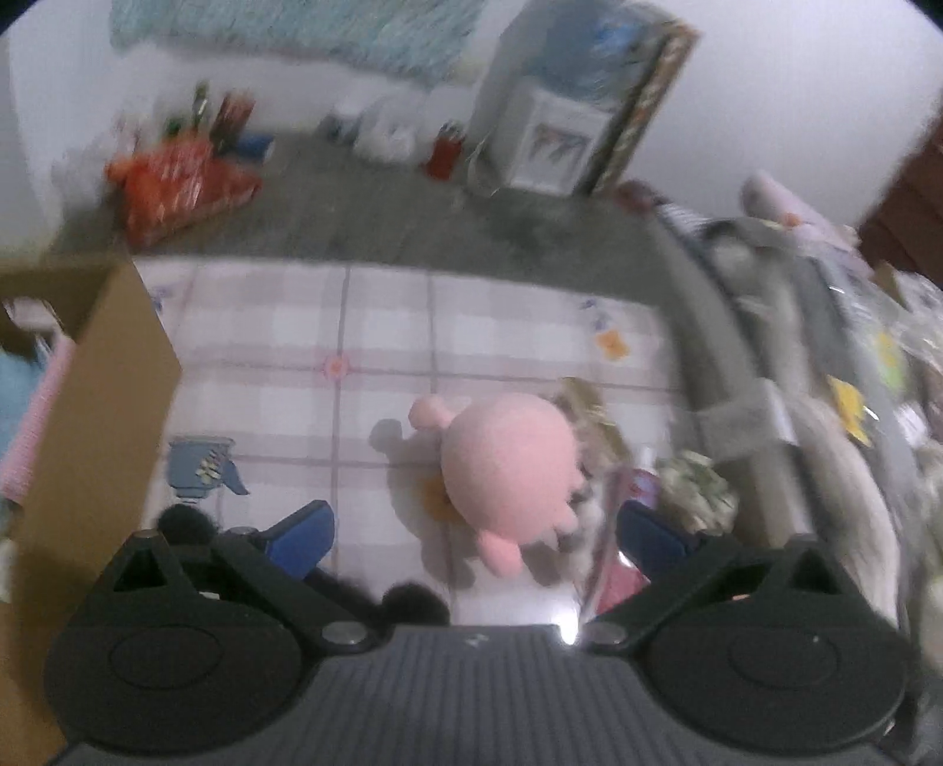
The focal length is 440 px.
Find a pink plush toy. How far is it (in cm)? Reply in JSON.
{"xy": [512, 474], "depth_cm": 23.5}
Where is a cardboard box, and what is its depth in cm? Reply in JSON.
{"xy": [139, 373], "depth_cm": 21.1}
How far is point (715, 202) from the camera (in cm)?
163.6
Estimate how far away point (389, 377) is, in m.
0.321
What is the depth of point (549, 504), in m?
0.242
